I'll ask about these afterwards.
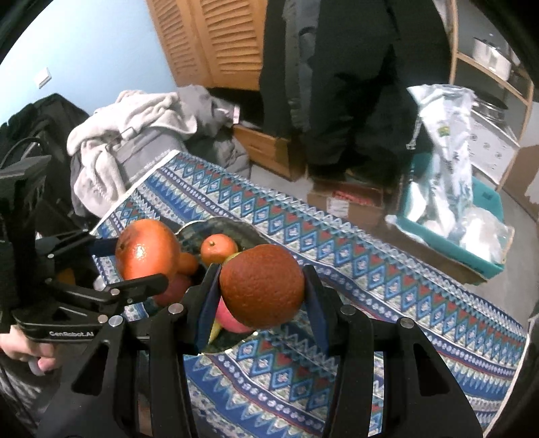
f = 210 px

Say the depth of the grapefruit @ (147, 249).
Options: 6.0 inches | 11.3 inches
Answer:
6.0 inches
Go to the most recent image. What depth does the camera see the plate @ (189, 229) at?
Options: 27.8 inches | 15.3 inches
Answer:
15.3 inches
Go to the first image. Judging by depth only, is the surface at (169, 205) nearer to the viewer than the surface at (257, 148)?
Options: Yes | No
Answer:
Yes
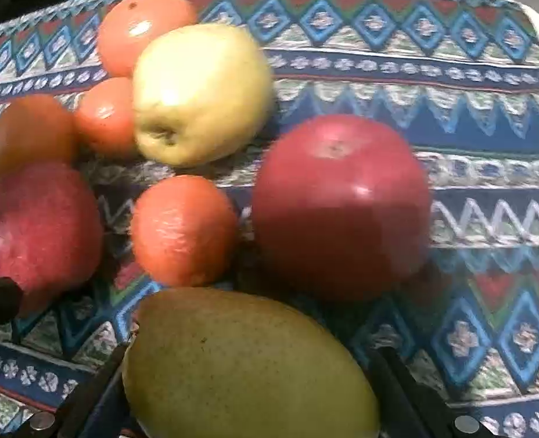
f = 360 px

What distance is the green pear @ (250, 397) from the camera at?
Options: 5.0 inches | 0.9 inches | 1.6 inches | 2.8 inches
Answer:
2.8 inches
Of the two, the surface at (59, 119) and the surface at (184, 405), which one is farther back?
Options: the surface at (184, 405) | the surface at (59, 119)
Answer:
the surface at (59, 119)
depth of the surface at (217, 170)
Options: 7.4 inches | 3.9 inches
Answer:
7.4 inches
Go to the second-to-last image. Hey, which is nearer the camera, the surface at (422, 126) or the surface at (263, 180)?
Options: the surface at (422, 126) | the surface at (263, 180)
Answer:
the surface at (422, 126)
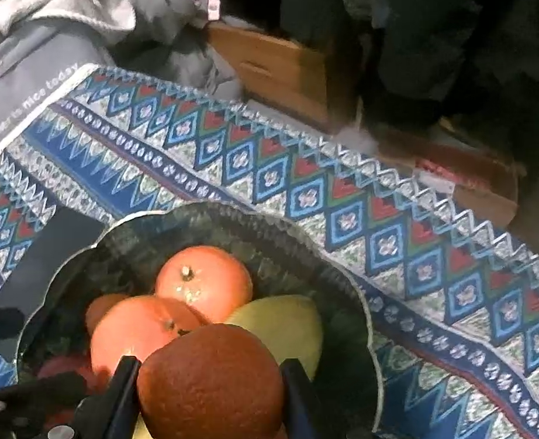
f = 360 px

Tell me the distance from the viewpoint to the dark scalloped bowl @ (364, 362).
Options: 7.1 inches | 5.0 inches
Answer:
7.1 inches
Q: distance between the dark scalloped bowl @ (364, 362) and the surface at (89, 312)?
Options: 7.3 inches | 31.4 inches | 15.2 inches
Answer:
7.3 inches
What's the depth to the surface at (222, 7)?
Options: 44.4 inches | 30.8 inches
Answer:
30.8 inches
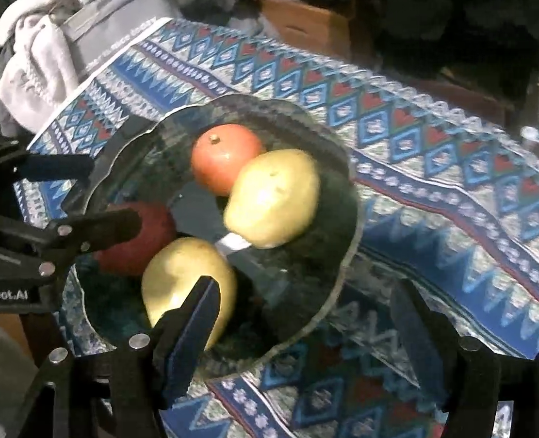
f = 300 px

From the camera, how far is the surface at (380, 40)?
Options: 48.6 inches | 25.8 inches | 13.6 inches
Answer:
25.8 inches
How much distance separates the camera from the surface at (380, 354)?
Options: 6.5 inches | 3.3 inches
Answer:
6.5 inches
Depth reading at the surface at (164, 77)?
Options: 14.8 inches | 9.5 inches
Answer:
14.8 inches
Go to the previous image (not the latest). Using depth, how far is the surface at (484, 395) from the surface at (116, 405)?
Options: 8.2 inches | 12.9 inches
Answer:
8.2 inches
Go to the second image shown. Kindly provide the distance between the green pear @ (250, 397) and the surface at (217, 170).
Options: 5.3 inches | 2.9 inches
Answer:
5.3 inches
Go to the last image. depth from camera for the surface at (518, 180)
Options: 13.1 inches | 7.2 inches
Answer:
7.2 inches
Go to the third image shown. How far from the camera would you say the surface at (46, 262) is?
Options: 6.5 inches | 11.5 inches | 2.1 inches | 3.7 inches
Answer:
11.5 inches
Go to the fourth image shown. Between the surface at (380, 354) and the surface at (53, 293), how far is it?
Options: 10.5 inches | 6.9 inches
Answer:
6.9 inches
